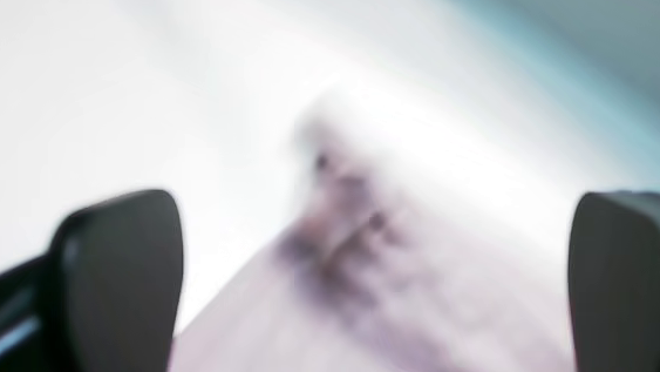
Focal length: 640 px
the spot at (652,116) camera depth: 20.9 inches
lens-to-spot at (378,149) distance: 15.9 inches
est. distance the spot at (199,218) to the spot at (331,258): 2.8 inches
the spot at (263,304) camera range: 12.4 inches
range to the spot at (456,8): 20.6 inches
the spot at (162,78) → the spot at (456,8) length: 10.1 inches
